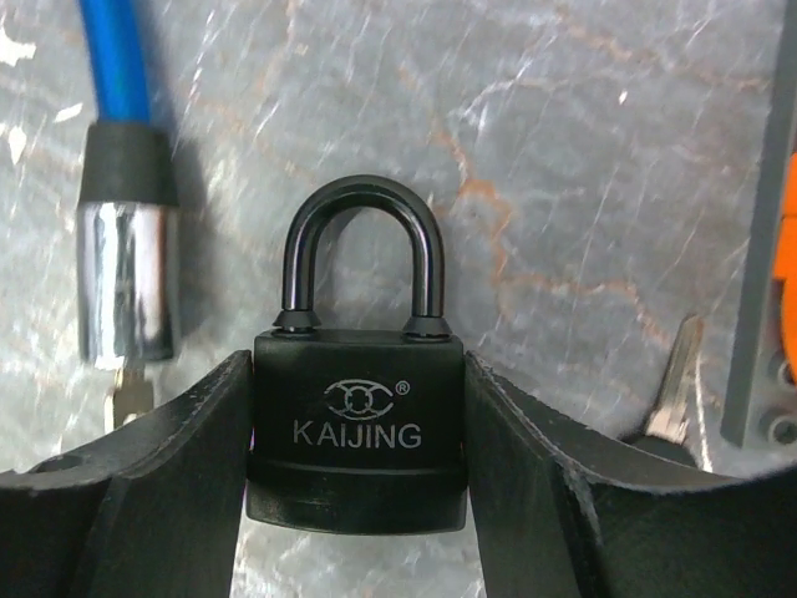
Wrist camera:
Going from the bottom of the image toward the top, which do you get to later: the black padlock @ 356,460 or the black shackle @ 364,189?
The black shackle
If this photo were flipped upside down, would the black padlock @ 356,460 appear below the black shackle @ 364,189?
No
